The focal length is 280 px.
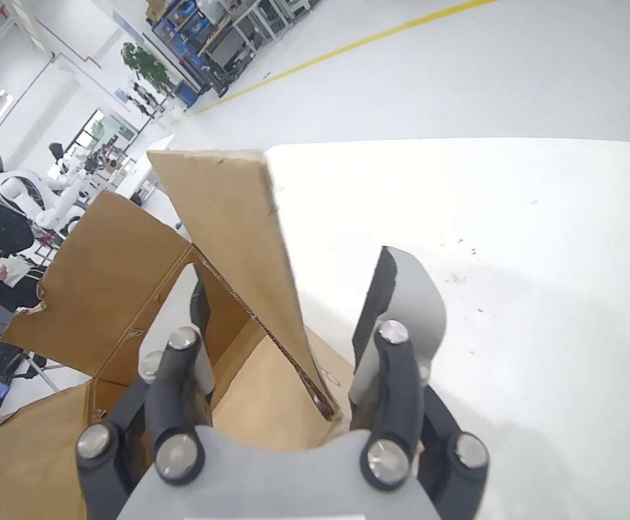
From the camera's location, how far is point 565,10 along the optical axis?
124.0 cm

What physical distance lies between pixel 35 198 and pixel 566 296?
2.42 m

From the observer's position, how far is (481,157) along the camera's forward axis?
0.36m

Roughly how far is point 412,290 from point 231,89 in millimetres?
5412

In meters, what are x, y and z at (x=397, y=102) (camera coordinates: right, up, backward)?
(0.470, 0.910, -1.644)

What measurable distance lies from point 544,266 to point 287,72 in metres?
3.62

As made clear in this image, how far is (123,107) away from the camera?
207.67 inches

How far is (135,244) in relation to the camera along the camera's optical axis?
0.33 m

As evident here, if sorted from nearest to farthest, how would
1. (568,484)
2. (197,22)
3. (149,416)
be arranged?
(149,416) → (568,484) → (197,22)

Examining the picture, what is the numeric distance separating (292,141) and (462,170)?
202.7cm

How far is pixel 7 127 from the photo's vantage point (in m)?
4.58

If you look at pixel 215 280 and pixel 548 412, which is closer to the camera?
pixel 548 412

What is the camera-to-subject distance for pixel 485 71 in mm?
1358

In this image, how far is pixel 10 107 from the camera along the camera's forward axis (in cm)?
455.4

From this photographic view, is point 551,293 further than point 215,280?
No

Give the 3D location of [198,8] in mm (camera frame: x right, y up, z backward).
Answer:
(-1885, 4099, -4257)

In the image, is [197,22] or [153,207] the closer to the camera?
[153,207]

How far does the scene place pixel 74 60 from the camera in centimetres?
477.3

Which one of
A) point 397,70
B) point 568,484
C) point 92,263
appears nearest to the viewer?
point 568,484

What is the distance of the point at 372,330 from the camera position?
0.09 metres

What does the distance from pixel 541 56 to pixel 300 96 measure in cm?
186.1

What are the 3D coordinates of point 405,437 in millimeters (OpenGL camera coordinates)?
(20, -40, -63)

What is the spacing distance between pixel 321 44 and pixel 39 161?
5929 millimetres
